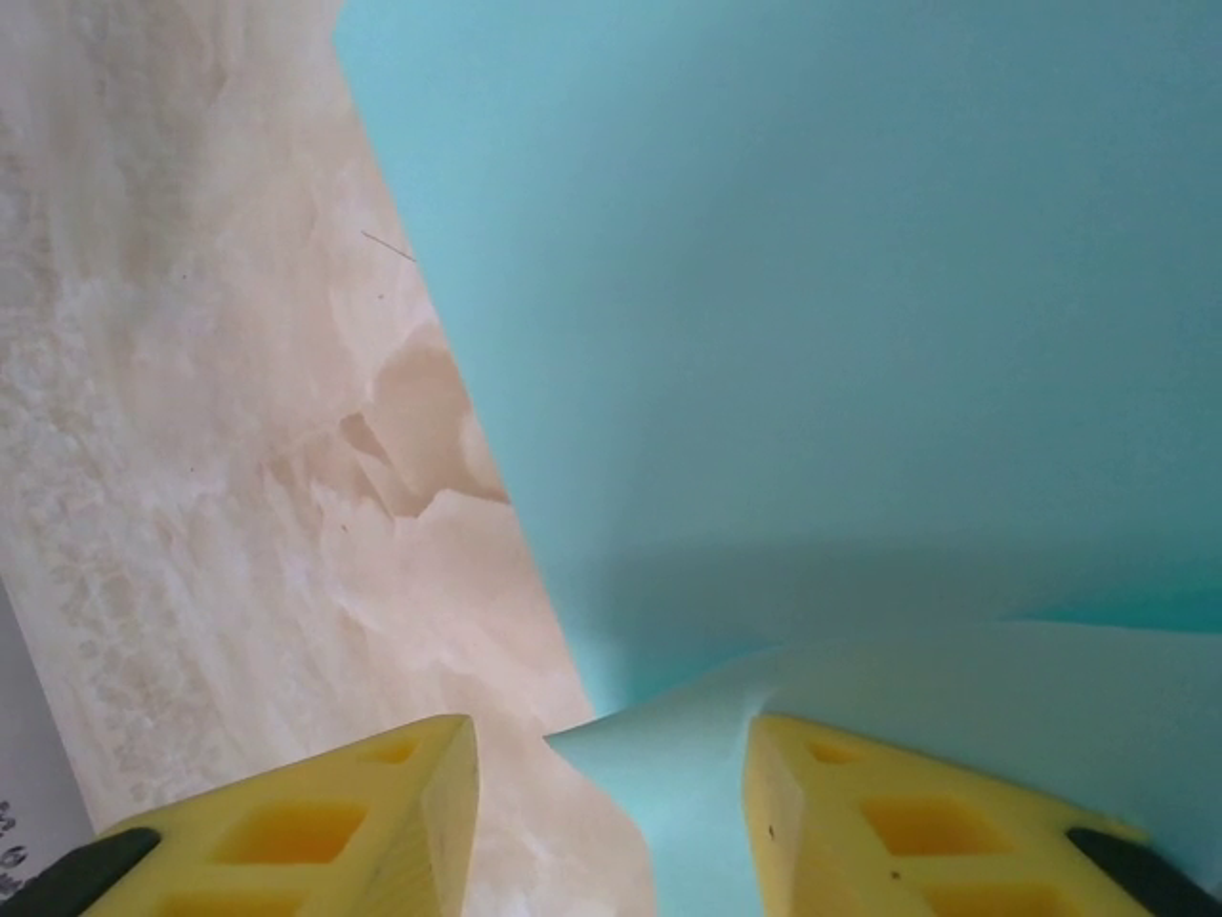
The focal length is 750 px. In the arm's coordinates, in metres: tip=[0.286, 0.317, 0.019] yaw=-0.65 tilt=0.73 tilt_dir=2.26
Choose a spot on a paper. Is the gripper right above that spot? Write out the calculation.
Paper: pixel (1100, 717)
Spot straight below the gripper: (648, 726)
Gap right in the image ≈ 0.047 m
Gap up in the image ≈ 0.022 m
Image right, in the arm's axes = (cos(yaw), sin(yaw)) = (cos(-0.65), sin(-0.65)) = (0.796, -0.605)
Image up, in the arm's axes = (-sin(yaw), cos(yaw)) = (0.605, 0.796)
Move = gap right · image right + gap up · image up = 0.047 · (0.796, -0.605) + 0.022 · (0.605, 0.796) = (0.051, -0.011) m
Target = tip + move = (0.286, 0.317) + (0.051, -0.011) = (0.337, 0.306) m
Distance to move = √(0.051² + (-0.011)²) = 0.052 m
Lined up (within 0.02 m)? 0.052 ≥ 0.02, so no
